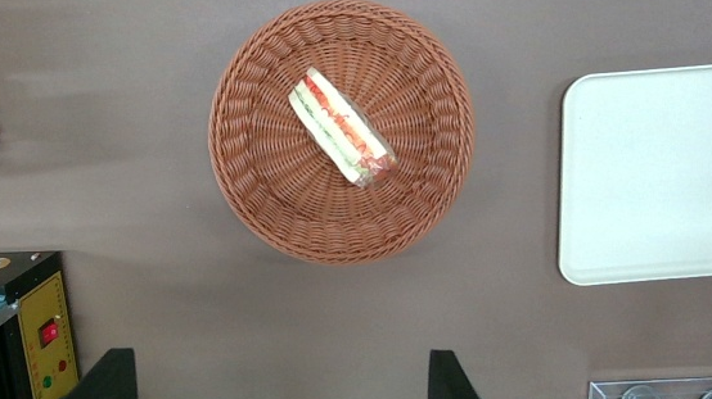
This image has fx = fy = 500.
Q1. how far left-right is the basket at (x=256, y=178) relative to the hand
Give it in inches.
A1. It comes to 2.6in to the left.

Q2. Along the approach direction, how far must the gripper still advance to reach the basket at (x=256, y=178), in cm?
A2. 44.4cm.

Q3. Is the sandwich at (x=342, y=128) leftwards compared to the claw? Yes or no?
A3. No.

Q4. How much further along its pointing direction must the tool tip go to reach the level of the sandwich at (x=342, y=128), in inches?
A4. Something like 14.1in.

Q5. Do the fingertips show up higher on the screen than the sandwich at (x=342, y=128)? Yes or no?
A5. No.

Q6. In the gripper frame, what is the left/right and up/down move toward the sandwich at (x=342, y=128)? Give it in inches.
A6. It's 1.3in to the right and 2.5in up in the gripper's frame.

